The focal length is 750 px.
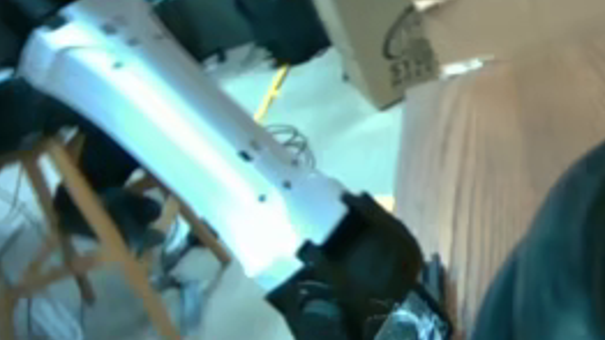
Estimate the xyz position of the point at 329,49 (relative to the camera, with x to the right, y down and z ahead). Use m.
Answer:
(0.142, -0.612, 3.848)

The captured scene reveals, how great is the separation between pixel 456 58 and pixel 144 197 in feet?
4.68

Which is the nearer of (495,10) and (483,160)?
(483,160)

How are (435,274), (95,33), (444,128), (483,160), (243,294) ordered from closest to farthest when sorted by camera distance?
(95,33) → (435,274) → (483,160) → (444,128) → (243,294)

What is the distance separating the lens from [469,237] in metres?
0.68

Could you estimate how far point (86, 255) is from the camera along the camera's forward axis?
2278mm

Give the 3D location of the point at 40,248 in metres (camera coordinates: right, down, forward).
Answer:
(-0.722, 0.212, 2.385)

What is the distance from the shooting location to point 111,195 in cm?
217.9

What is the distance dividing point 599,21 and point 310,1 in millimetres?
2871

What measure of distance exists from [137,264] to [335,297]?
1.76 meters

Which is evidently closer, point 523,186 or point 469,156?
point 523,186

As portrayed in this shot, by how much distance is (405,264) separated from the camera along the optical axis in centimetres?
46.4

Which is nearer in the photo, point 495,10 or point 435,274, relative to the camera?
point 435,274

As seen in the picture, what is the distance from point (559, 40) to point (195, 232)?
1900 mm

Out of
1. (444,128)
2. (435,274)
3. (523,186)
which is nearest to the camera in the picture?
(435,274)

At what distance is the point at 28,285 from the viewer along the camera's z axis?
232.6 centimetres

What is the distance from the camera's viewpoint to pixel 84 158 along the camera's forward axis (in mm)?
2036

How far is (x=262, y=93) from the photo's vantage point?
12.530 ft

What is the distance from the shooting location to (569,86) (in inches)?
32.76

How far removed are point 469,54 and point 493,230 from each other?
0.38 meters

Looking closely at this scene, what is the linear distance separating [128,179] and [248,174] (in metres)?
1.77

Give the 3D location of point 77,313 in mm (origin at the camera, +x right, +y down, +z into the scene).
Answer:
(-641, 413, 2478)

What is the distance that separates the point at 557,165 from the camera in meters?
0.71
